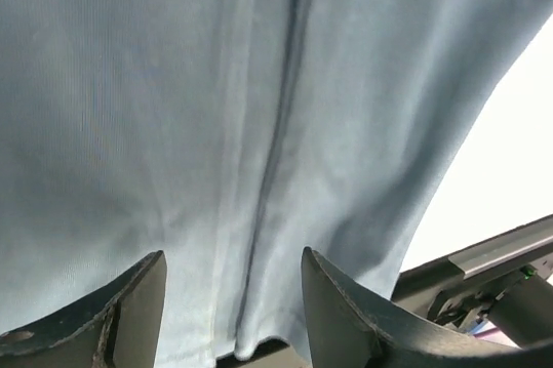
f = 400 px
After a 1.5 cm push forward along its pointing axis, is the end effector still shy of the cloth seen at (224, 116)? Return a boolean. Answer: true
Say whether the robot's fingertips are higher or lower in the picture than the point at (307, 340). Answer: higher
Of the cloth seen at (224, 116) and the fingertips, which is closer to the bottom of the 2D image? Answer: the fingertips
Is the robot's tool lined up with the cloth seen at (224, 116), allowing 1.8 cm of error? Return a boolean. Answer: false
